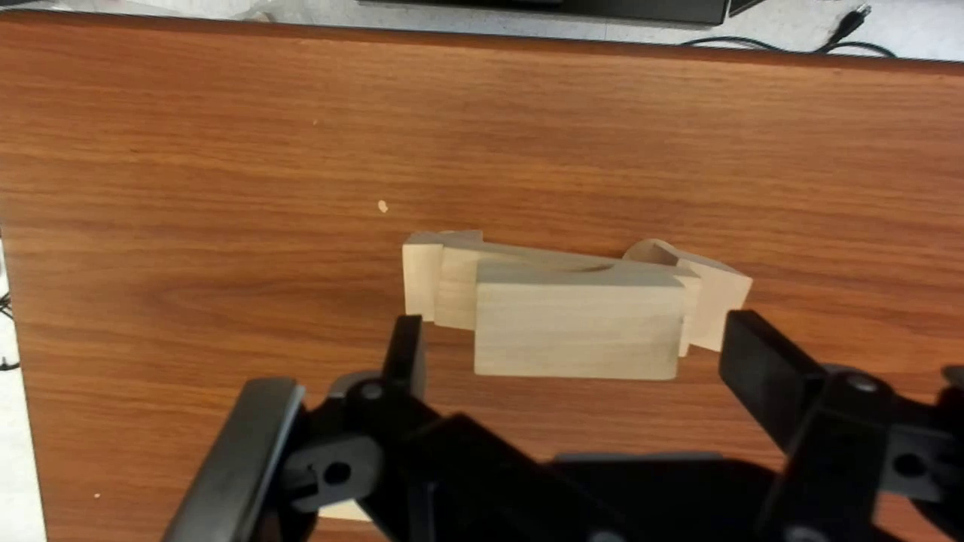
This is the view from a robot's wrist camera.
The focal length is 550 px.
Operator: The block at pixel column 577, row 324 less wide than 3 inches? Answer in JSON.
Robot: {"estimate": true}
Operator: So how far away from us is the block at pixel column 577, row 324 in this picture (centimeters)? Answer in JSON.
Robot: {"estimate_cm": 19.5}
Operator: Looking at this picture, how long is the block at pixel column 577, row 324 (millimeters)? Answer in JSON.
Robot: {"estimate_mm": 72}
